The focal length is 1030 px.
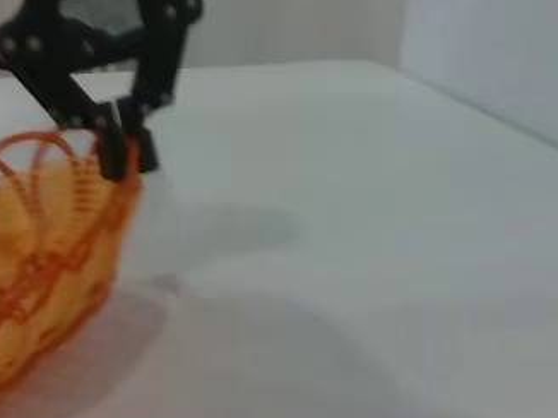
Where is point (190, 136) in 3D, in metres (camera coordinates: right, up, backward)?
(-0.059, 0.049, -0.691)

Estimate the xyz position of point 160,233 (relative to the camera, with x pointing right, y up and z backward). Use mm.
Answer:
(-62, -13, -537)

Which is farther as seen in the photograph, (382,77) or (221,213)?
(382,77)

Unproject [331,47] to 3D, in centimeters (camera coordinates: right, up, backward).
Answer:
(6.7, 20.9, -133.8)

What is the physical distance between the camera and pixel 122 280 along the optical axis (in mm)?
482

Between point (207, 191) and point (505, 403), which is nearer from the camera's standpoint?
point (505, 403)

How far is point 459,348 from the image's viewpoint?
448 millimetres

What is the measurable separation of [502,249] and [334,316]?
0.127 metres

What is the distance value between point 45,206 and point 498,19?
44.6 centimetres

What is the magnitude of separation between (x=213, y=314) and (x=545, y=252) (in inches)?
7.49

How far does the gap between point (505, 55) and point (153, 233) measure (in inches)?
14.04

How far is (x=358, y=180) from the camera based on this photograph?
0.634m

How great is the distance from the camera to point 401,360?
0.434 m

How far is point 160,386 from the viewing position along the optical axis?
1.311 ft

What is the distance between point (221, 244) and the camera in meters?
0.528

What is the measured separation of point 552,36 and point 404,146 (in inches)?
5.16

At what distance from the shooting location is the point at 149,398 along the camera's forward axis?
1.284 feet

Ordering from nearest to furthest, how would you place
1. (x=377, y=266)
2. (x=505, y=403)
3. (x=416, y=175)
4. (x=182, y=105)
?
(x=505, y=403), (x=377, y=266), (x=416, y=175), (x=182, y=105)

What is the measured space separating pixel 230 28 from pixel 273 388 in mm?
1304

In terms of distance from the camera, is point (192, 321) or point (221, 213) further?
point (221, 213)

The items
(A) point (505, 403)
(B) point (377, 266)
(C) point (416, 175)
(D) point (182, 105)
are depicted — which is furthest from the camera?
(D) point (182, 105)

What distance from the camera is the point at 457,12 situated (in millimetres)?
828

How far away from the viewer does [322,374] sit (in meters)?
0.419
